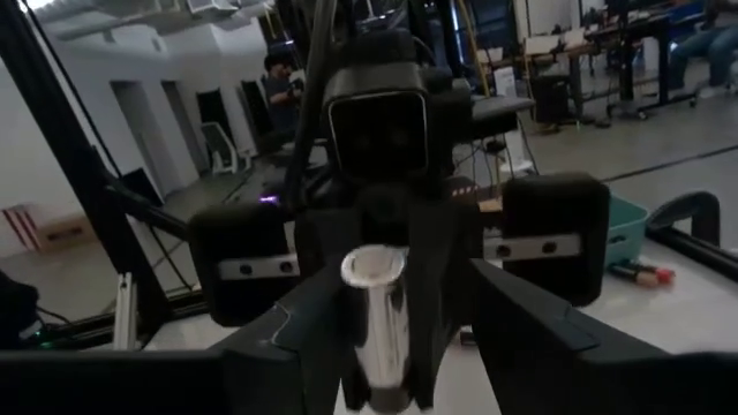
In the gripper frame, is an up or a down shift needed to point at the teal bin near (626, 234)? For pointing at the teal bin near (626, 234), the required vertical shift in the gripper frame is down.
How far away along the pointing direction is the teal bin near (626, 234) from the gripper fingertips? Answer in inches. Along the gripper's pointing direction, the teal bin near (626, 234) lies ahead of the fingertips by 11.6 inches.
